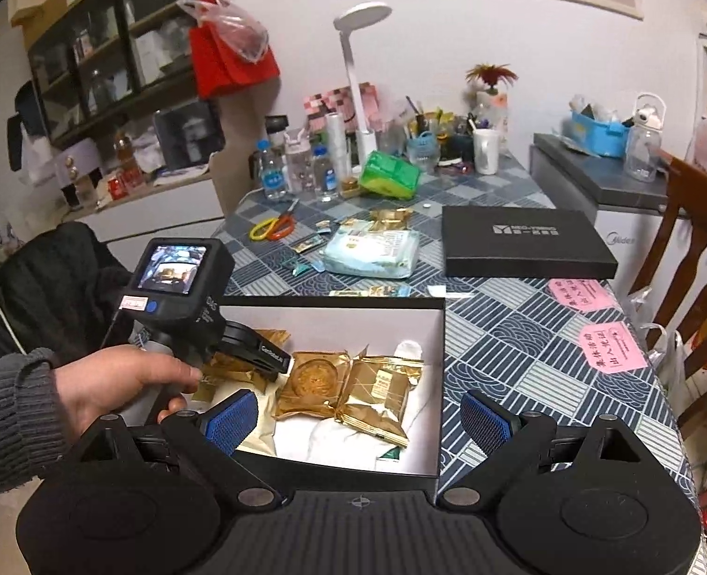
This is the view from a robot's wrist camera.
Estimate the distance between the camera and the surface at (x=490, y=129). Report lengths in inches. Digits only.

38.5

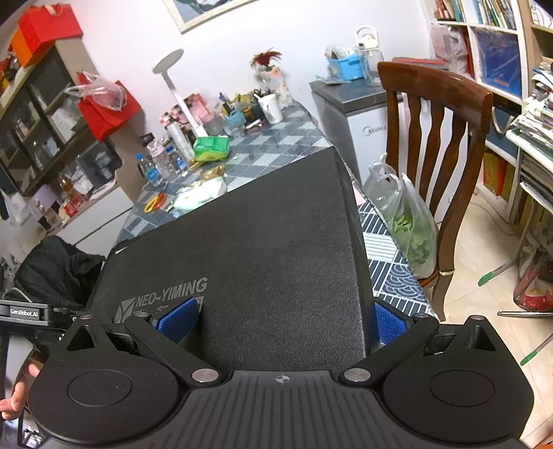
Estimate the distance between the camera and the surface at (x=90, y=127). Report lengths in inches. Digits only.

35.3

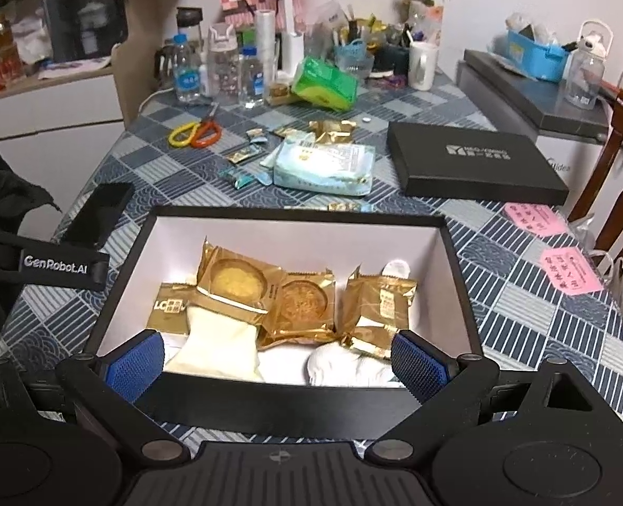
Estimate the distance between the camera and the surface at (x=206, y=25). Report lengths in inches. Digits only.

44.0

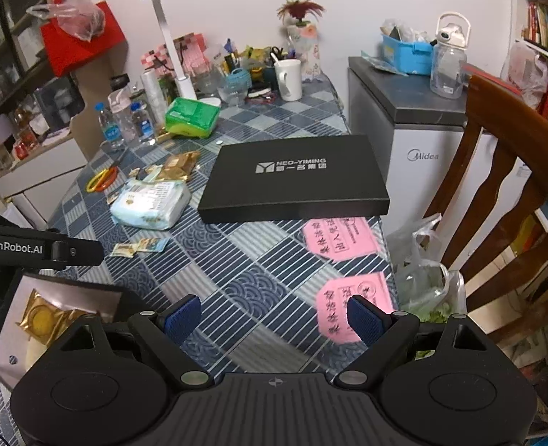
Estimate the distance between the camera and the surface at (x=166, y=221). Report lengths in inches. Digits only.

18.1

